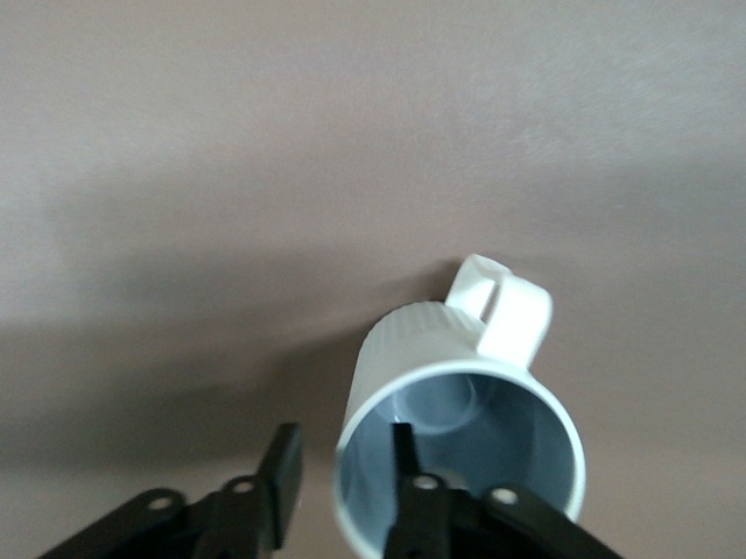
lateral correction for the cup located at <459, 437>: Right by 51 millimetres
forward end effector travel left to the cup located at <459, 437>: 48 millimetres
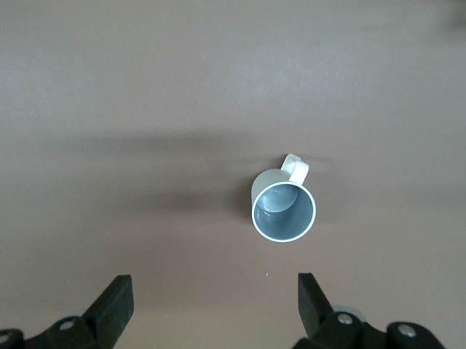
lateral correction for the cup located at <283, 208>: Right by 91 millimetres
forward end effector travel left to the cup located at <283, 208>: 286 millimetres
